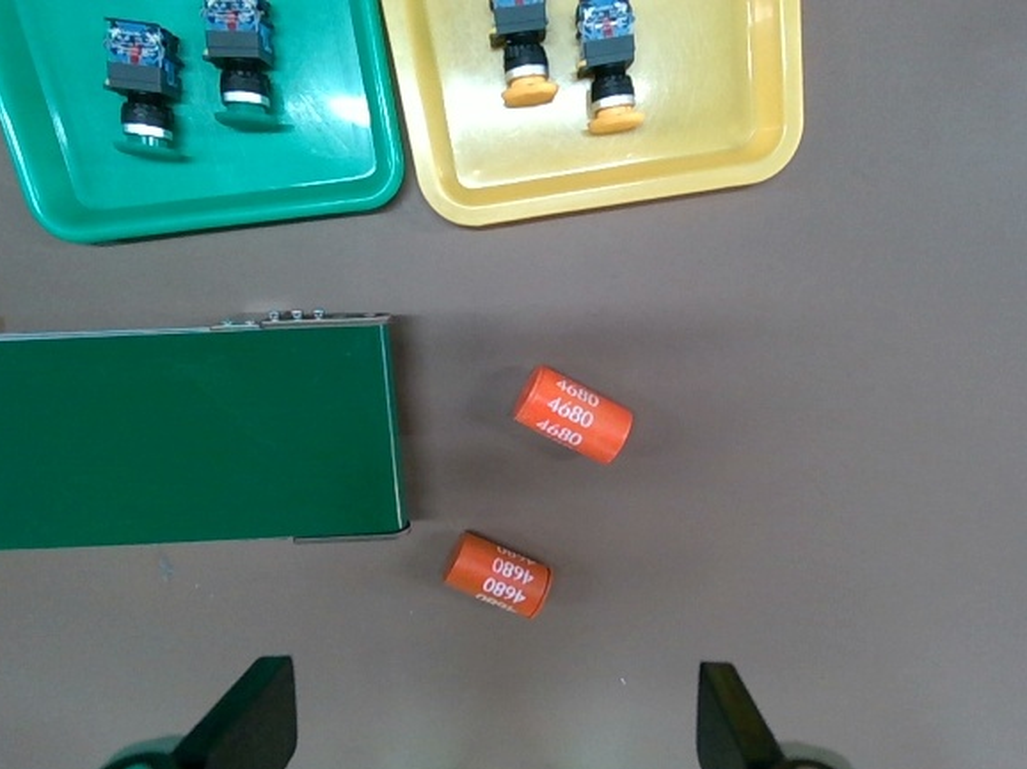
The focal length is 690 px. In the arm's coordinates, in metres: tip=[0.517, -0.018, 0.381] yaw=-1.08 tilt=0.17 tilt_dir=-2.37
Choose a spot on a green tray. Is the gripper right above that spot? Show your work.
Green tray: pixel (333, 160)
Where the gripper would land: (504, 368)
Gap right in the picture ≈ -0.116 m
Gap up in the picture ≈ 0.153 m
Picture right, in the arm's axes = (cos(yaw), sin(yaw)) = (cos(-1.08), sin(-1.08)) = (0.471, -0.882)
Picture up, in the arm's axes = (-sin(yaw), cos(yaw)) = (0.882, 0.471)
Move = gap right × picture right + gap up × picture up = -0.116 × (0.471, -0.882) + 0.153 × (0.882, 0.471) = (0.080, 0.174) m
Target = tip + move = (0.517, -0.018) + (0.080, 0.174) = (0.597, 0.156) m
Length of the move = √(0.080² + 0.174²) = 0.192 m
Lined up (within 0.02 m)? 0.192 ≥ 0.02, so no
